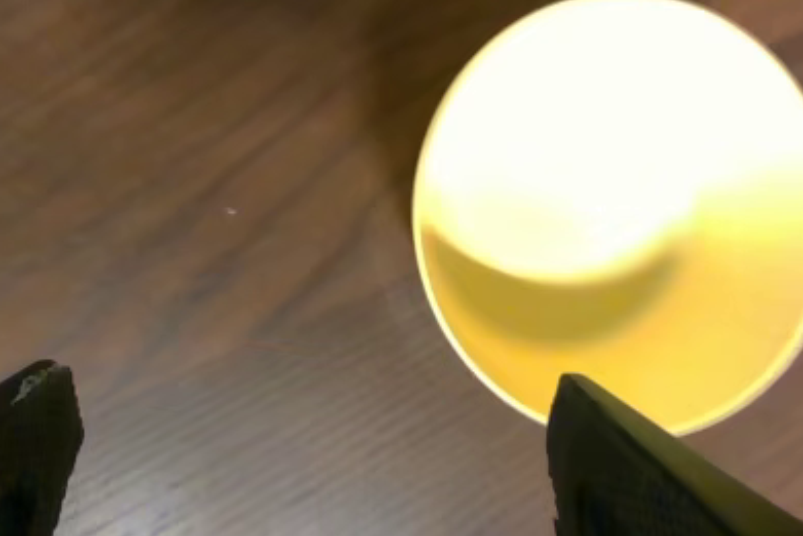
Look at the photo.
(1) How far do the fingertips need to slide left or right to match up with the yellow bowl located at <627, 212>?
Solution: 0.108 metres right
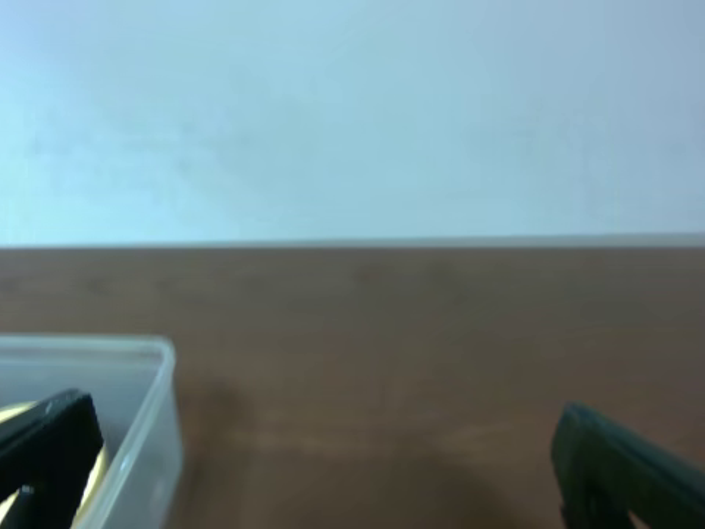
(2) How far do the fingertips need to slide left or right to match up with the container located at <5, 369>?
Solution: 0.210 metres left
